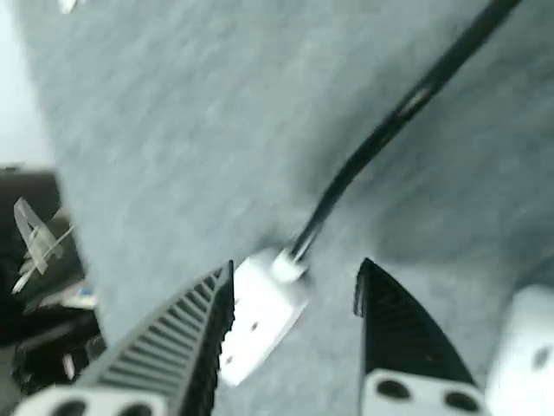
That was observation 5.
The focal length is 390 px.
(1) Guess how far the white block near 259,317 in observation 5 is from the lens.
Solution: ~15.3 centimetres
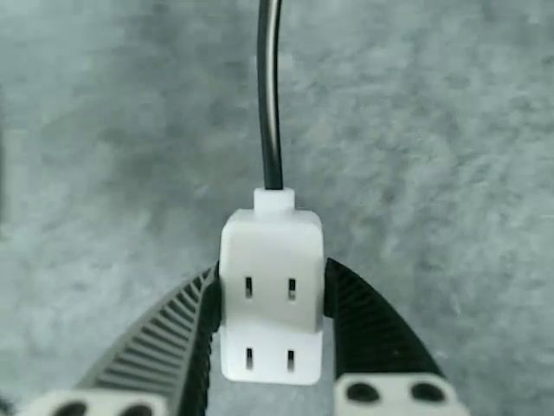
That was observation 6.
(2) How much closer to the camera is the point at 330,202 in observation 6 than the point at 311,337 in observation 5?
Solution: 2.3 centimetres
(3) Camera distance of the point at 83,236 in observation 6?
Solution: ~15.9 centimetres
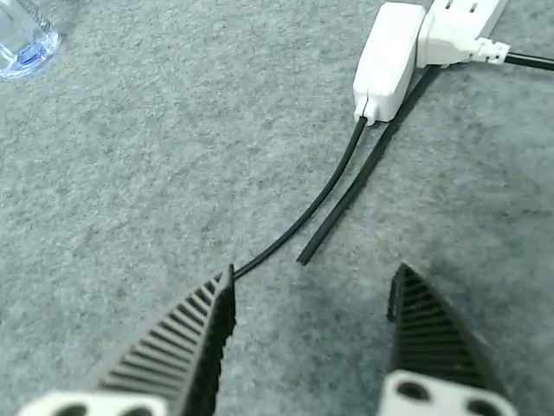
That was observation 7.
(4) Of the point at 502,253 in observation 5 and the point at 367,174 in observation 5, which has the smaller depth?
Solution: The point at 502,253 in observation 5
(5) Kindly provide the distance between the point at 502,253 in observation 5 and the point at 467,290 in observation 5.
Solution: ~1.6 centimetres
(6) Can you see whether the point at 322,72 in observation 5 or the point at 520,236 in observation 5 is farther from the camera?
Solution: The point at 322,72 in observation 5
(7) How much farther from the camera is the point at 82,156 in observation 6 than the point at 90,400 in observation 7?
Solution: 7.8 centimetres
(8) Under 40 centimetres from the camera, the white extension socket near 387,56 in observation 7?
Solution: Yes
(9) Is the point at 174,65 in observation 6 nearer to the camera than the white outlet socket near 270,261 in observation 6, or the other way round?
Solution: The white outlet socket near 270,261 in observation 6
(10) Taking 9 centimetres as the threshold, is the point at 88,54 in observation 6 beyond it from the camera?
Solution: Yes
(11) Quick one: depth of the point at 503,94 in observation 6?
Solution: ~12.7 centimetres
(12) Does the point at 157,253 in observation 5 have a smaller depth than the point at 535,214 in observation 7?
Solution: No
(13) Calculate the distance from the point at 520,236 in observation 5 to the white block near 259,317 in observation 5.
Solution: ~9.3 centimetres
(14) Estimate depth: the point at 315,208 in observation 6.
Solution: ~14.5 centimetres
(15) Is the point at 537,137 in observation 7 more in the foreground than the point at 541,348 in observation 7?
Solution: No
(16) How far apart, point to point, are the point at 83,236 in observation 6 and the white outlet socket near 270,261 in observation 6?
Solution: ~8.9 centimetres
